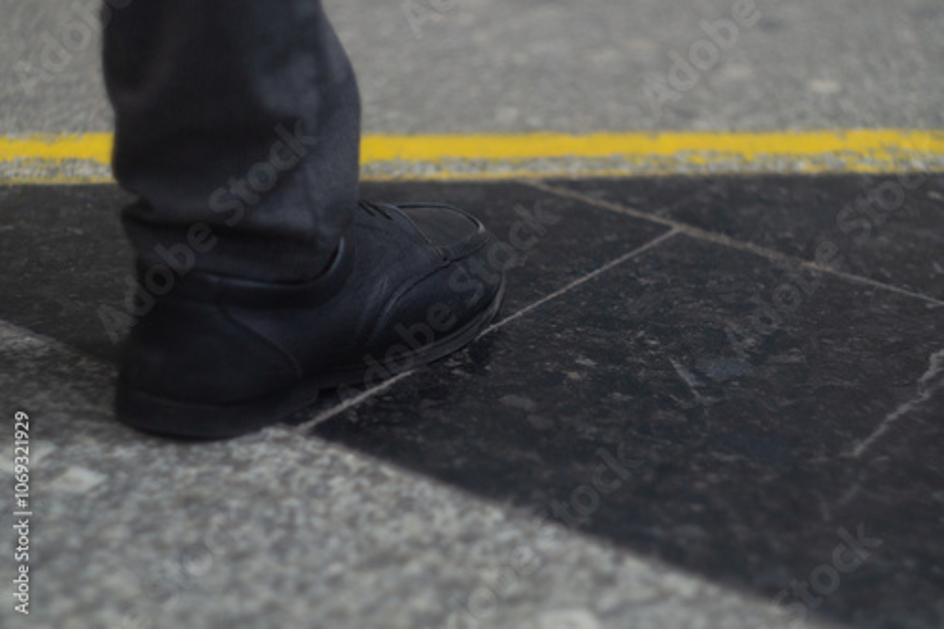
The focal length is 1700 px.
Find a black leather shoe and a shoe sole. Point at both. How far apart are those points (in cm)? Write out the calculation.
Black leather shoe: at (308, 323), depth ~ 108.8 cm
Shoe sole: at (274, 401), depth ~ 108.6 cm
Gap across the image ~ 5.4 cm
Depth gap = 108.8 - 108.6 = 0.2 cm
Straight-line distance = sqrt(gap across the image**2 + depth gap**2) = sqrt(5.4**2 + 0.2**2) = 5.4 cm
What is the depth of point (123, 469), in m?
1.05
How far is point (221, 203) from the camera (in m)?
1.03
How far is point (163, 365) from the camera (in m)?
1.05
